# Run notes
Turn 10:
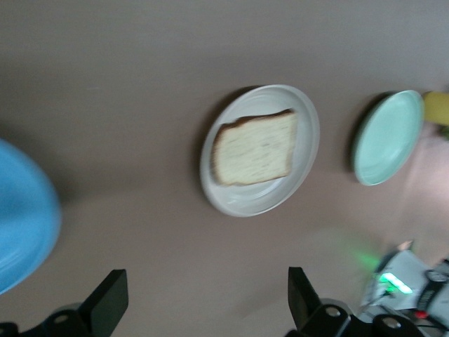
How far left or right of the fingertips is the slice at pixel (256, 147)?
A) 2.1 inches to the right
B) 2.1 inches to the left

A

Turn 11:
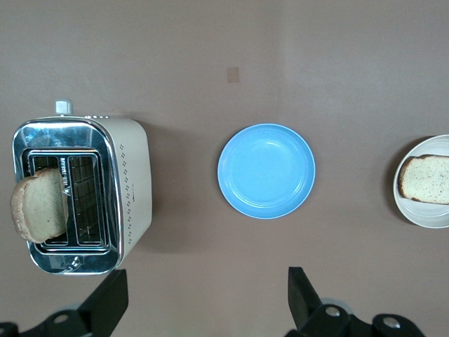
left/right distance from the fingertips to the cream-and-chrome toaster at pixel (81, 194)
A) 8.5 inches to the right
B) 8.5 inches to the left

B

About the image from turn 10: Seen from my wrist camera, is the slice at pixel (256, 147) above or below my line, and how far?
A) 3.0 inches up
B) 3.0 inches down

A

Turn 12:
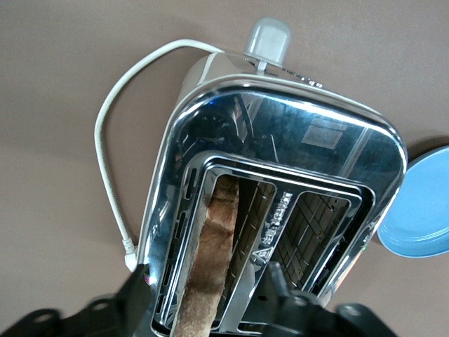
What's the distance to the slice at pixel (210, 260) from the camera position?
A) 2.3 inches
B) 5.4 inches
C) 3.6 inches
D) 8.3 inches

B

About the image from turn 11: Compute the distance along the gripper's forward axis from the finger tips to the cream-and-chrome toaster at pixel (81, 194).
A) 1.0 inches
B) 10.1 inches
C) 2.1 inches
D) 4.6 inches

B

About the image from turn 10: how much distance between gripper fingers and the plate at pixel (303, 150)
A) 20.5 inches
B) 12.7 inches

B

